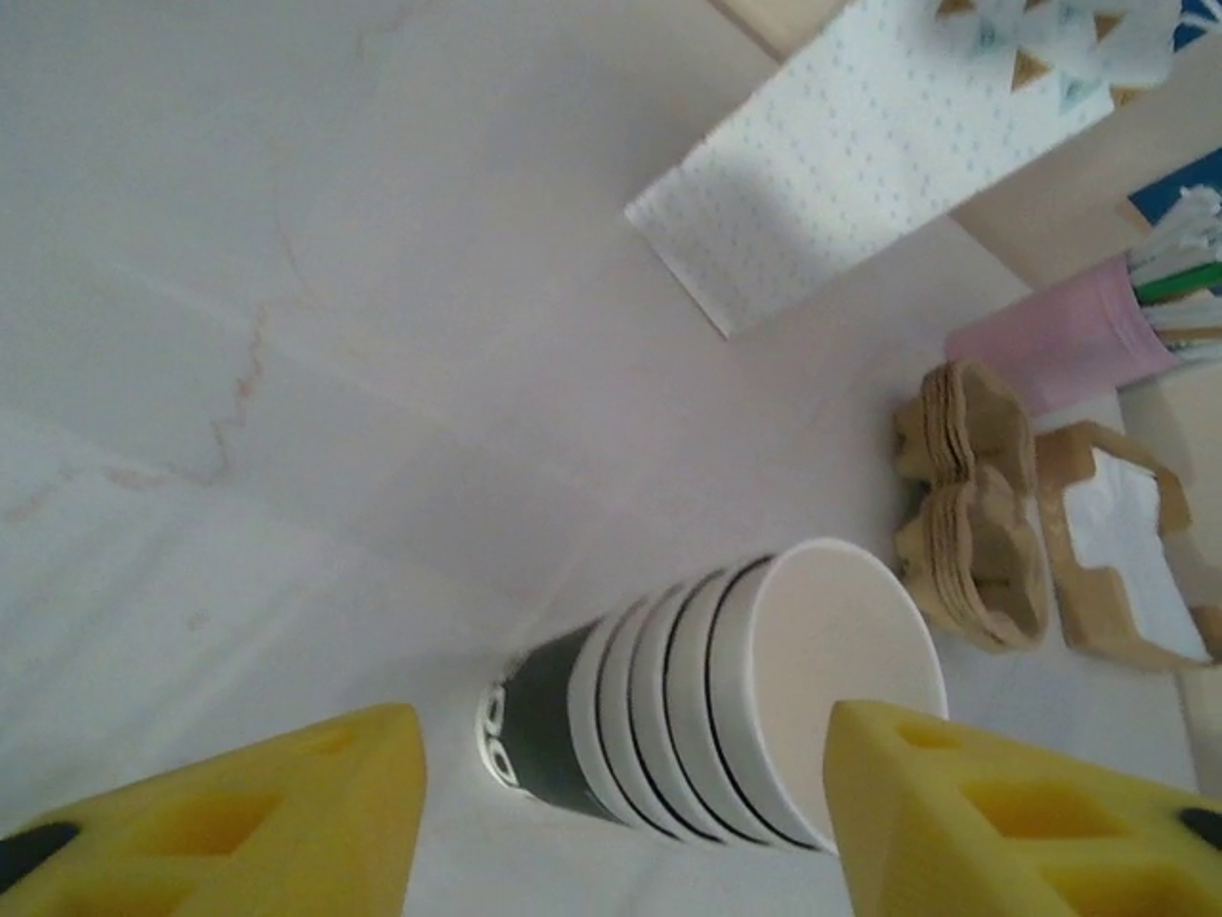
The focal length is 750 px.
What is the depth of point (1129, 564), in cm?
72.3
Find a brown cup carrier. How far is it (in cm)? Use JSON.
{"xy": [969, 549], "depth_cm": 48.0}
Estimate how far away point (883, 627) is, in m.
0.235
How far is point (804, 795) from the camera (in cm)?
18.8
